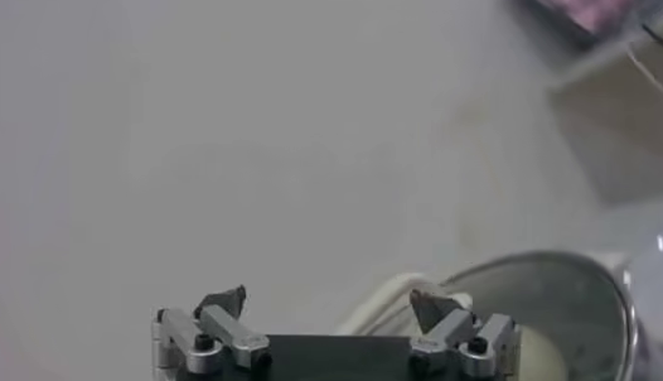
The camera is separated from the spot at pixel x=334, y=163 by 0.69 m.
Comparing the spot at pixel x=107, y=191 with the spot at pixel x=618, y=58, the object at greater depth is the spot at pixel x=618, y=58.
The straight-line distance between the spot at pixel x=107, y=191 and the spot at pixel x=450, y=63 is 0.64 m.
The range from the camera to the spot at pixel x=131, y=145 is 0.61 m.
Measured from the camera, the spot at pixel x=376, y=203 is 0.70 m away.
